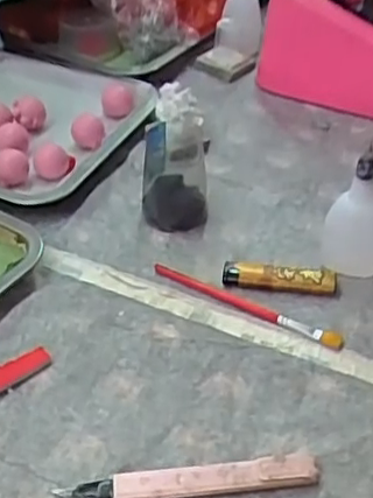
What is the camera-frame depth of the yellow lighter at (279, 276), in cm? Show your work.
Opposite edges: (222, 273), (337, 283)
Real span parallel to the image plane ~ 8.1 cm
Span in the image = sqrt((337 - 222)**2 + (283 - 273)**2) = 115 px
Focal length ~ 720 px
Depth = focal length * real span / span in the image = 720 * 8.1 / 115 = 50.7 cm
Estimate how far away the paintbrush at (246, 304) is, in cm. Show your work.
Opposite edges: (156, 272), (343, 344)
Real span parallel to the image plane ~ 13.9 cm
Span in the image = sqrt((343 - 156)**2 + (344 - 272)**2) = 200 px
Depth = focal length * real span / span in the image = 720 * 13.9 / 200 = 50.0 cm
